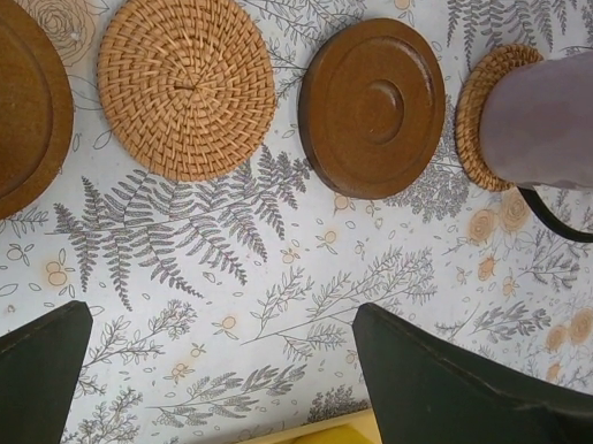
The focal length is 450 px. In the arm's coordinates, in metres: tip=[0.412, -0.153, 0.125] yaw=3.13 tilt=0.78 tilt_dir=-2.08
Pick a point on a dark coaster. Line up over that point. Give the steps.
Dark coaster: at (371, 101)
Spot straight below the gripper: (138, 249)
Gap right in the image ≈ 0.148 m
Gap up in the image ≈ 0.086 m
Image right, in the arm's axes = (cos(yaw), sin(yaw)) = (cos(3.13), sin(3.13)) = (-1.000, 0.012)
Image up, in the arm's axes = (-sin(yaw), cos(yaw)) = (-0.012, -1.000)
Move = gap right · image right + gap up · image up = 0.148 · (-1.000, 0.012) + 0.086 · (-0.012, -1.000) = (-0.149, -0.084) m
Goal = tip + move = (0.412, -0.153) + (-0.149, -0.084) = (0.263, -0.237) m
Distance to move = √((-0.149)² + (-0.084)²) = 0.171 m
Already lined up (within 0.02 m)? 0.171 ≥ 0.02, so no
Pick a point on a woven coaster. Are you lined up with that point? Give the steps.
Woven coaster: at (187, 87)
Spot straight below the gripper: (138, 249)
Gap right in the image ≈ 0.027 m
Gap up in the image ≈ 0.086 m
Image right, in the arm's axes = (cos(yaw), sin(yaw)) = (cos(3.13), sin(3.13)) = (-1.000, 0.012)
Image up, in the arm's axes = (-sin(yaw), cos(yaw)) = (-0.012, -1.000)
Move = gap right · image right + gap up · image up = 0.027 · (-1.000, 0.012) + 0.086 · (-0.012, -1.000) = (-0.028, -0.086) m
Goal = tip + move = (0.412, -0.153) + (-0.028, -0.086) = (0.384, -0.239) m
Distance to move = √((-0.028)² + (-0.086)²) = 0.090 m
Lined up (within 0.02 m)? 0.090 ≥ 0.02, so no
